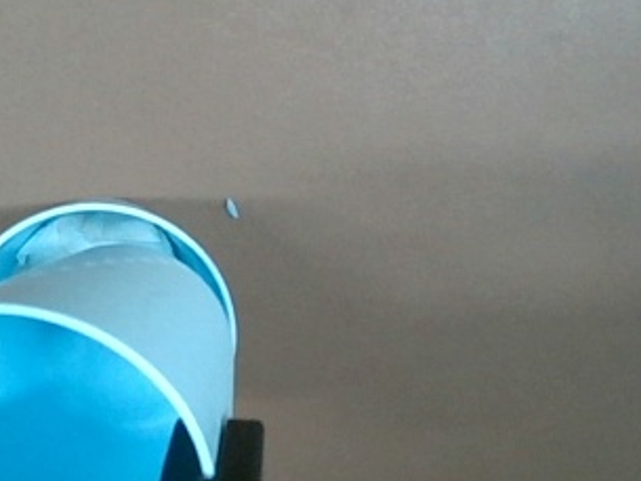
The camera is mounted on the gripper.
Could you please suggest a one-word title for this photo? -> Cups
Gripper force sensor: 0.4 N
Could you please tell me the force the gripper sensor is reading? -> 0.4 N
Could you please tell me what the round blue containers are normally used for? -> holding drinks
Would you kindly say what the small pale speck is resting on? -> a brown surface
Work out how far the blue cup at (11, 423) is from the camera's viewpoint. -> Measured from the camera, the blue cup at (11, 423) is 18.7 centimetres away.
